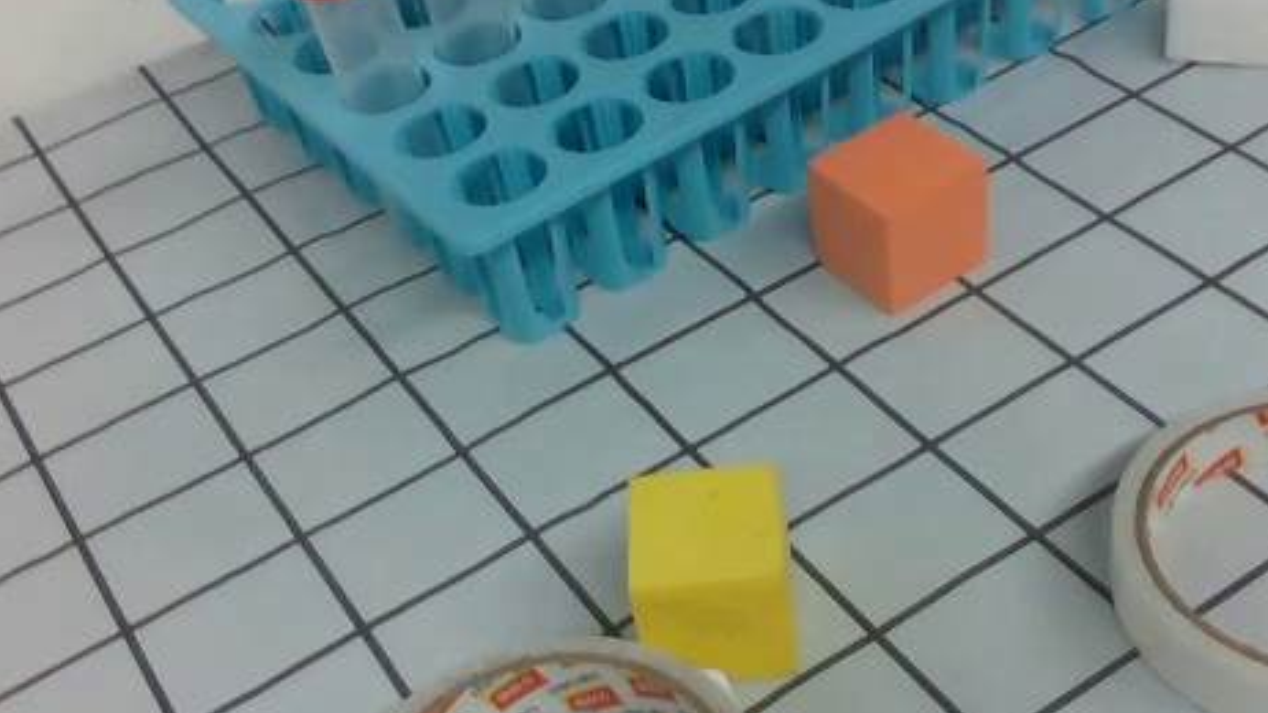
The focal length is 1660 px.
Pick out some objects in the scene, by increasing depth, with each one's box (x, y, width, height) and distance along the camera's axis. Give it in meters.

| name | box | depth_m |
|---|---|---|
| yellow cube | [629, 466, 170, 214] | 0.359 |
| orange cube | [810, 115, 181, 198] | 0.441 |

